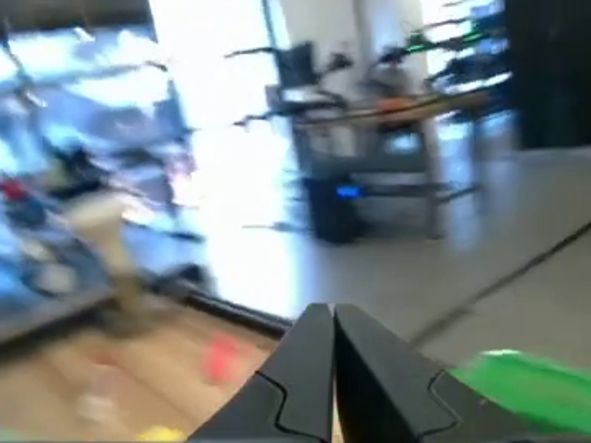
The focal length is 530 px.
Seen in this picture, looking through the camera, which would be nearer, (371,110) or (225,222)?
(371,110)

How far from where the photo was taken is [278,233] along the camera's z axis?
14.336 feet

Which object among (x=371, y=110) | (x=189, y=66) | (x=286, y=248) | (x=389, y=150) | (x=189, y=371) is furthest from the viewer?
(x=189, y=66)

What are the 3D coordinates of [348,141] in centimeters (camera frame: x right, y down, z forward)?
(37.8, -56.5, 384.2)

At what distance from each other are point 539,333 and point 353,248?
1.656m

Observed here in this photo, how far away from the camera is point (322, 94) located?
387.5 centimetres

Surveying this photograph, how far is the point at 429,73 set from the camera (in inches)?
149.36

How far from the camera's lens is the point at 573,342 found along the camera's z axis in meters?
1.983

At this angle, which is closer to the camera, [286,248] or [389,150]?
[389,150]

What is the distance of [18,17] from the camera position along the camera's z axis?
3.977m

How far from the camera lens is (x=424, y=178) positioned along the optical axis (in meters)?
3.617

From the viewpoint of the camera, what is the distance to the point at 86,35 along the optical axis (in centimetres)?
419.5

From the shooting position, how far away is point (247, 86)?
4679 mm

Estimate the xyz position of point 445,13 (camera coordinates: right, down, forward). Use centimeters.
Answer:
(114.6, -158.5, 413.7)

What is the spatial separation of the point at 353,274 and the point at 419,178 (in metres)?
0.994

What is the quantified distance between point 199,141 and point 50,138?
3.932 feet

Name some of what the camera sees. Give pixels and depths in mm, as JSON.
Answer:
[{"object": "green bin", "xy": [568, 392], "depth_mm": 331}]

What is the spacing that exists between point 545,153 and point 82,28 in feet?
12.996
